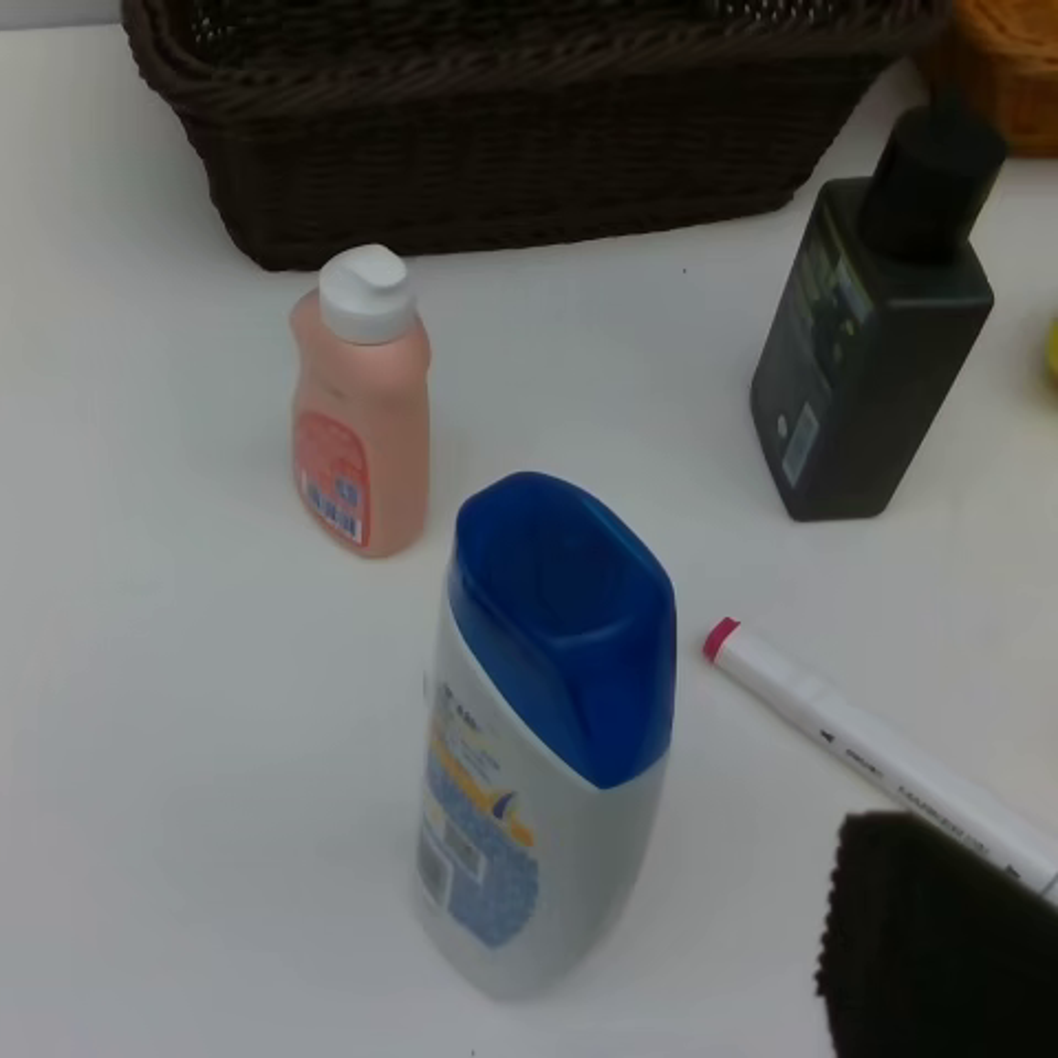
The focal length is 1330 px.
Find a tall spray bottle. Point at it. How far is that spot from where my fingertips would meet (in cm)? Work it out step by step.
Where the fingertips would meet: at (401, 864), depth ≈ 12.4 cm
Tall spray bottle: at (541, 728), depth ≈ 26.2 cm
Forward = object depth − fingertip depth = 26.2 − 12.4 = 13.8 cm
Right of the fingertips ≈ 3.1 cm
Down from the fingertips ≈ 0.7 cm
Total distance = √(forward² + right² + down²) = √(13.8² + 3.1² + 0.7²) = 14.2 cm
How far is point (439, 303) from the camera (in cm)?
53.0
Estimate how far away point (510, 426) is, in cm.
49.5
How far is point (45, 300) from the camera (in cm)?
52.5
